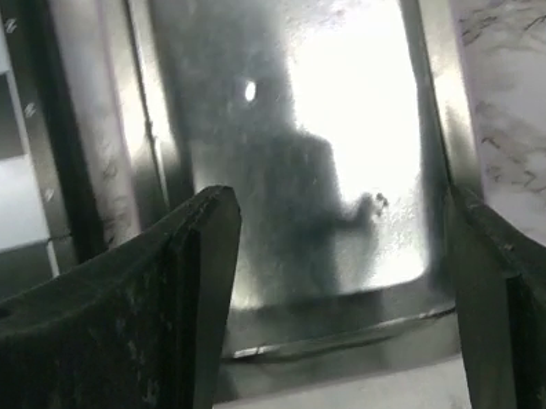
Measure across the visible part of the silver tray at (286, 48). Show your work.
Real size ≈ 13.6 cm
Opposite edges: (123, 125), (460, 62)
Apparent size = √((460 − 123)² + (125 − 62)²) = 343 px
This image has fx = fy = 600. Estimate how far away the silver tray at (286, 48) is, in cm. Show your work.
Depth = focal length × real size ÷ apparent size = 600 × 13.6 ÷ 343 = 23.8 cm
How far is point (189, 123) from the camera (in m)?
0.24
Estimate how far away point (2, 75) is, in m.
0.22
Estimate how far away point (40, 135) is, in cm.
21.7
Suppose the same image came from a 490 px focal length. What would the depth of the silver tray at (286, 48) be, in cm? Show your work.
Depth = focal length × real size ÷ apparent size = 490 × 13.6 ÷ 343 = 19.4 cm
